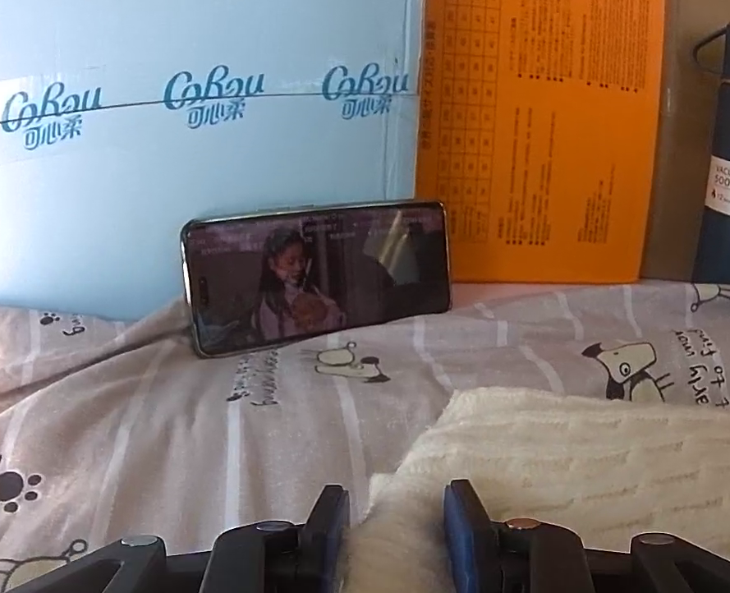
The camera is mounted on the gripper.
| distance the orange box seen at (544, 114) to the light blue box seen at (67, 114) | 31.2 centimeters |
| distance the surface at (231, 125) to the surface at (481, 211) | 20.0 centimeters |
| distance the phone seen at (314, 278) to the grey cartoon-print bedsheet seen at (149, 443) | 14.8 centimeters |
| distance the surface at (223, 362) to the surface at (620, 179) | 31.6 centimeters |
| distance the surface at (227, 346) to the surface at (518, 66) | 27.3 centimeters |
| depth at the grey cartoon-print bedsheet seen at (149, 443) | 22.6 centimeters |
